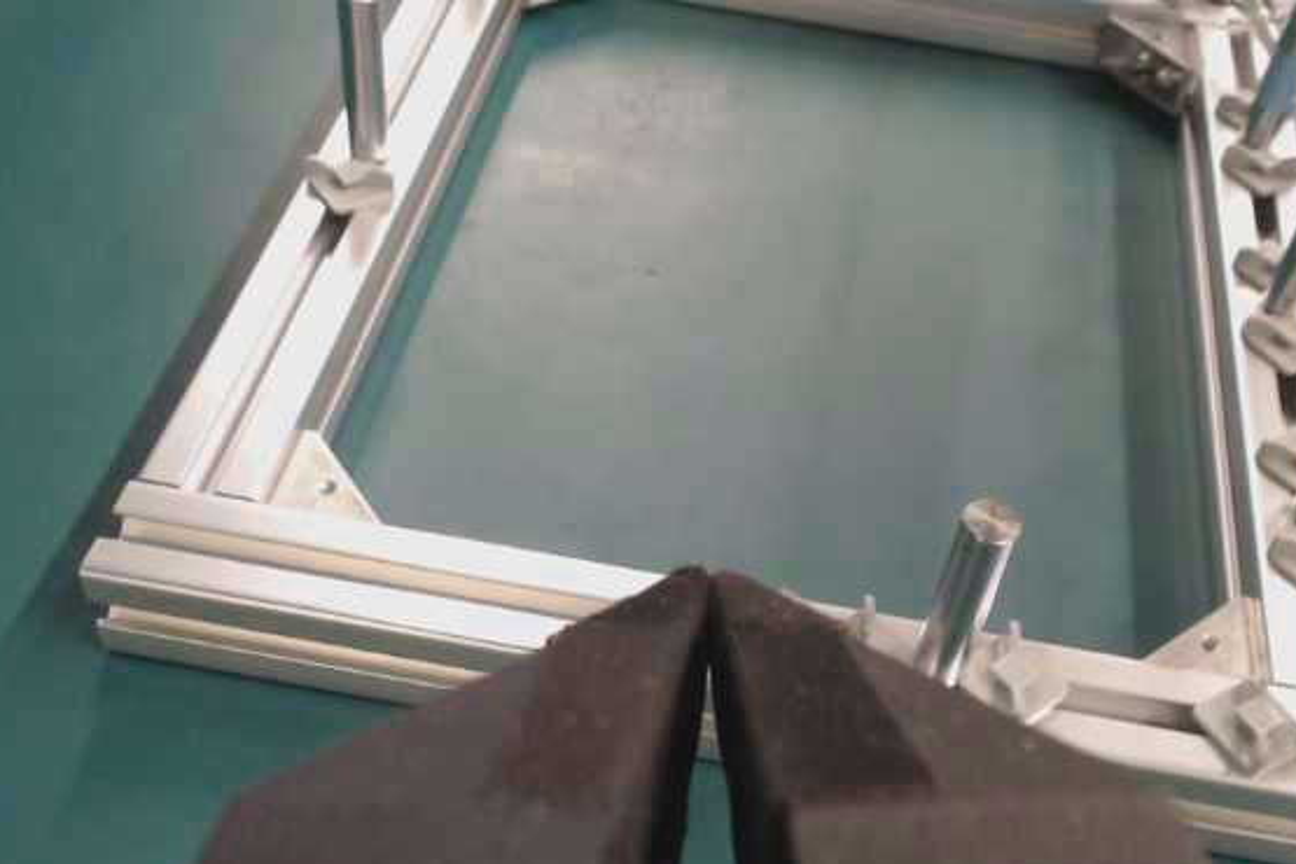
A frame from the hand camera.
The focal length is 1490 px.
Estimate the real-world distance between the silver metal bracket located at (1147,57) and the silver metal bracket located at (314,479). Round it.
35 cm.
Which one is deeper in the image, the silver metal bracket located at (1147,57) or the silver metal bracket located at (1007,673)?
The silver metal bracket located at (1147,57).
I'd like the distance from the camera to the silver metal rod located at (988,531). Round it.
30 cm.
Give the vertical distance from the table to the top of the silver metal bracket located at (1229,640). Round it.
2 cm.
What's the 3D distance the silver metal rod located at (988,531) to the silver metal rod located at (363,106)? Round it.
23 cm.
